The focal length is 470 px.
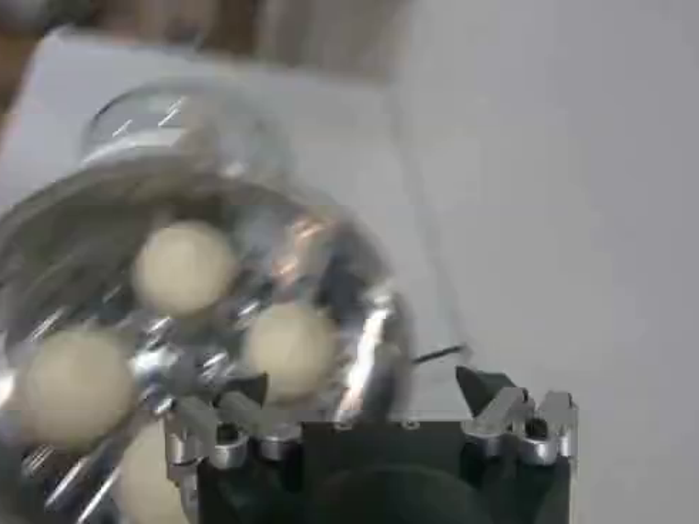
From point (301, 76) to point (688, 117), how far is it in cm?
68.7

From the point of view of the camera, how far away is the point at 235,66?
85.2 centimetres

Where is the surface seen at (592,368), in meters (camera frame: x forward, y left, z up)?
(0.429, -0.226, -0.098)

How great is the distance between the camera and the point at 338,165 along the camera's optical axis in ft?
2.450

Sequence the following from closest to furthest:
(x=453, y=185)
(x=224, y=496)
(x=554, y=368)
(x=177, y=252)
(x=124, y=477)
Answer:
1. (x=224, y=496)
2. (x=124, y=477)
3. (x=177, y=252)
4. (x=554, y=368)
5. (x=453, y=185)

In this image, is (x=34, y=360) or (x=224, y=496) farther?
(x=34, y=360)

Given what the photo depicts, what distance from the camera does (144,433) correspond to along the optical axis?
0.964 feet

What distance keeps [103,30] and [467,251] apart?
1874 millimetres

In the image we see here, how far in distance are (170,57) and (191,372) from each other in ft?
2.240

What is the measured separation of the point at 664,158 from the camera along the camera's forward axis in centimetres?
35.7

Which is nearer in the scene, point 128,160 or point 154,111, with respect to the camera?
point 128,160

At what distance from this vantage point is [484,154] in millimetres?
581

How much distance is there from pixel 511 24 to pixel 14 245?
21.00 inches

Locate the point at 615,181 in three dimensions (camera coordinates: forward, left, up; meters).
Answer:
(0.401, -0.229, 0.069)

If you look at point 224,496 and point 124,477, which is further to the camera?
point 124,477

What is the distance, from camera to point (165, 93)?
2.459 feet

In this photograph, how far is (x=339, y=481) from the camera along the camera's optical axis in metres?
0.109

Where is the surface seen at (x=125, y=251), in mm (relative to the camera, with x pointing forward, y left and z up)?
(394, 192, 9)

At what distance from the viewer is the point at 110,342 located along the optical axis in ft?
1.008

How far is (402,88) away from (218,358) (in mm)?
630

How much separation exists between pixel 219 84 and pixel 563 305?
2.159 ft

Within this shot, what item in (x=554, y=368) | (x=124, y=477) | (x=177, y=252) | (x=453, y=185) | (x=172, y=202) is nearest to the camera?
(x=124, y=477)

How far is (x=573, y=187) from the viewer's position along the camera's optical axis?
446 mm
